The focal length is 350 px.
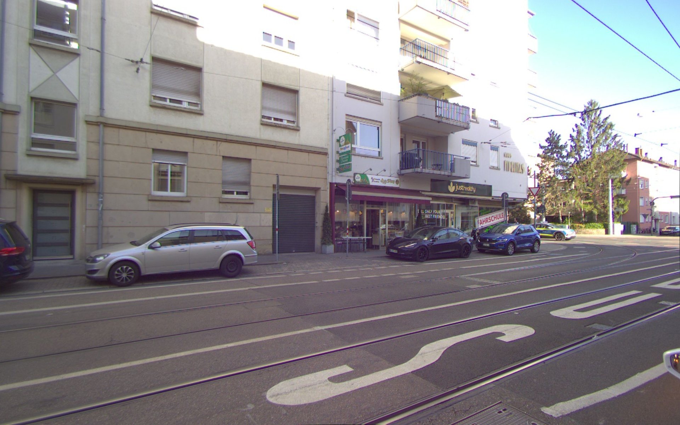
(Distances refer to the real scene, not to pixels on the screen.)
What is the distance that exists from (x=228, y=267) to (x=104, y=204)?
5.23 meters

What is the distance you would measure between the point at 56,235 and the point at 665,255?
2362 cm

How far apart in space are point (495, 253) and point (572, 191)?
4886cm

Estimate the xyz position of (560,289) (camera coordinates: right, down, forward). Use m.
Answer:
(4.73, 1.56, 7.59)

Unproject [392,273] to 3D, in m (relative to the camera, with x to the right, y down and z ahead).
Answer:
(1.44, 1.62, 10.09)

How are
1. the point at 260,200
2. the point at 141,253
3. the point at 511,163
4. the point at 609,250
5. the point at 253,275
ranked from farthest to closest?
the point at 511,163 → the point at 609,250 → the point at 260,200 → the point at 253,275 → the point at 141,253

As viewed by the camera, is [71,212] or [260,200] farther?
[260,200]

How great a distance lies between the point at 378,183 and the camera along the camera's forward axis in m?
18.5

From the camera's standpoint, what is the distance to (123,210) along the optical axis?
12093 millimetres

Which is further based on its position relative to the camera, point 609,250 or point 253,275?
point 609,250

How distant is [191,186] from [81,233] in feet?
12.2

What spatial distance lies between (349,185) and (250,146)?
513 centimetres

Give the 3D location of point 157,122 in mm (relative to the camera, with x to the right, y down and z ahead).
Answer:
(-6734, -3265, 12712)

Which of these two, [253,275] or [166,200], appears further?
[166,200]

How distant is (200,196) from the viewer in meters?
13.5

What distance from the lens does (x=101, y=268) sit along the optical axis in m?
8.59

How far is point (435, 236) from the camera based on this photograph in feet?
49.6

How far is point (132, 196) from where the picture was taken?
12.3m

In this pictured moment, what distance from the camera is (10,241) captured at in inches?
305

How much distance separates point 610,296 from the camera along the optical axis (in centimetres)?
688

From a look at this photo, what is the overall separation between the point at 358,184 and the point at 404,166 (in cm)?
270

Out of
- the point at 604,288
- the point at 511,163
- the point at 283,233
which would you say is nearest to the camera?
the point at 604,288

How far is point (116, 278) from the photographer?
8.79m
